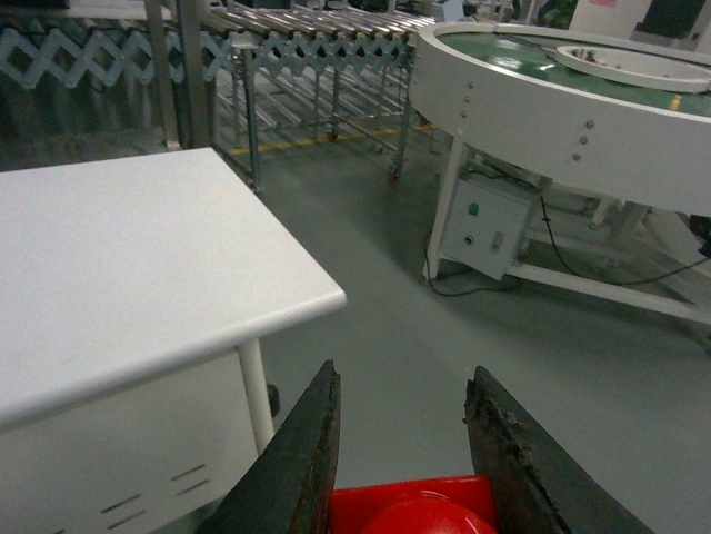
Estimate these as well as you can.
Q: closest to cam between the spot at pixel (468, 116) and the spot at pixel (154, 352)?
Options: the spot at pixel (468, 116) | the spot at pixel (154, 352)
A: the spot at pixel (154, 352)
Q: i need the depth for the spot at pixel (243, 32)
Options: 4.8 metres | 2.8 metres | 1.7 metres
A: 1.7 metres
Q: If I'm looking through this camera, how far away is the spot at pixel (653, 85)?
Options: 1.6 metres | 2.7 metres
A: 1.6 metres
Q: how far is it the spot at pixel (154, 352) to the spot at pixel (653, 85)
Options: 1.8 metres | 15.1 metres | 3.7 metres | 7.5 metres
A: 1.8 metres
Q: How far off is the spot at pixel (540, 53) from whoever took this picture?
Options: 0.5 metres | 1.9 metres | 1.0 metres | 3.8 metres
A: 1.9 metres
